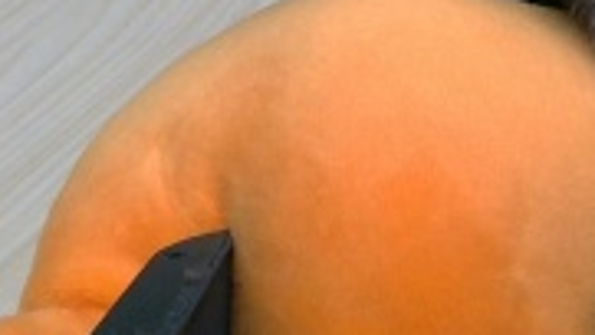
lens-to-plush toy near (415, 251) distance:
8 cm.
distance from camera to the point at (452, 11):
10 cm.
the point at (215, 316) to the point at (445, 241) straight line:
3 cm.
distance between the point at (415, 64) and the point at (376, 208):
2 cm.
the point at (445, 241) depth (from camera):
8 cm.
